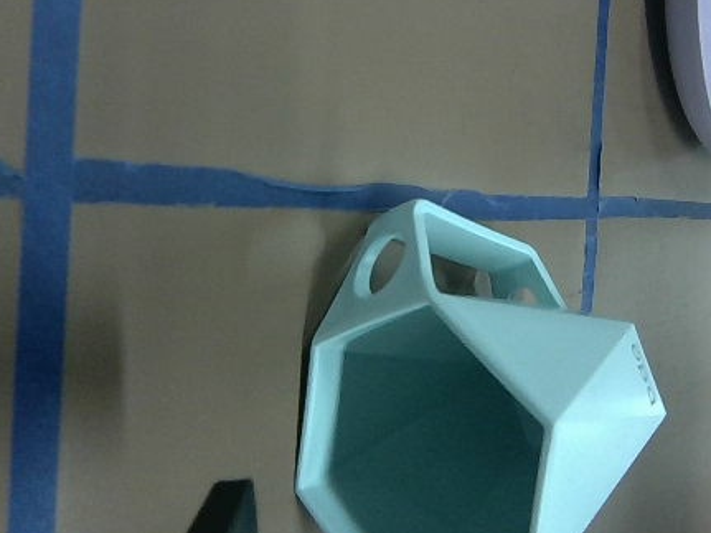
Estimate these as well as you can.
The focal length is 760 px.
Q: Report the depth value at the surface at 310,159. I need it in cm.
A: about 22 centimetres
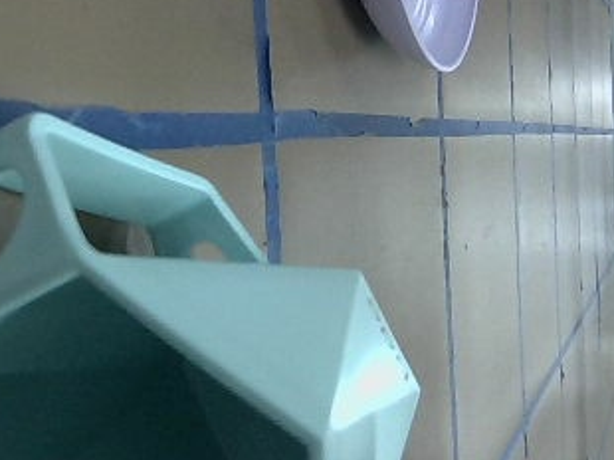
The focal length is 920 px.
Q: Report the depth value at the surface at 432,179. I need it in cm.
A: about 51 centimetres
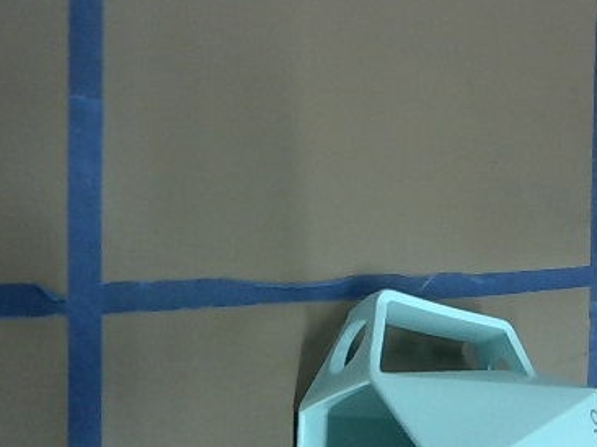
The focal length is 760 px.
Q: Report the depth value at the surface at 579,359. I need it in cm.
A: about 35 centimetres
